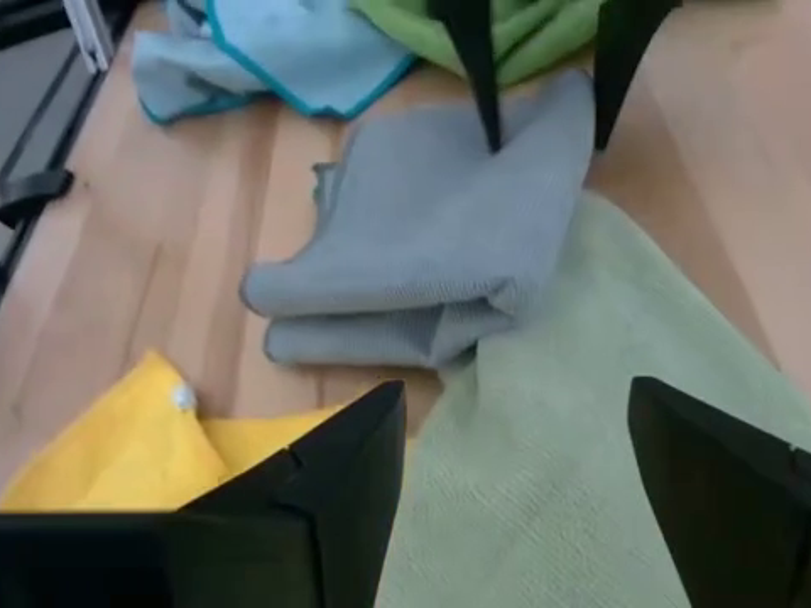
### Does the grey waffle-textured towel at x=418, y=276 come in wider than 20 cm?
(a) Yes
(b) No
(b)

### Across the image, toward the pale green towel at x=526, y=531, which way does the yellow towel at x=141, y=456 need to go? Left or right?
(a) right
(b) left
(a)

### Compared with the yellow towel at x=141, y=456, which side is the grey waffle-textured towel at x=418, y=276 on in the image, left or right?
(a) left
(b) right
(b)

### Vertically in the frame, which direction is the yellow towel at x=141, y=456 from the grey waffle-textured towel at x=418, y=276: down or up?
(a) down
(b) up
(a)

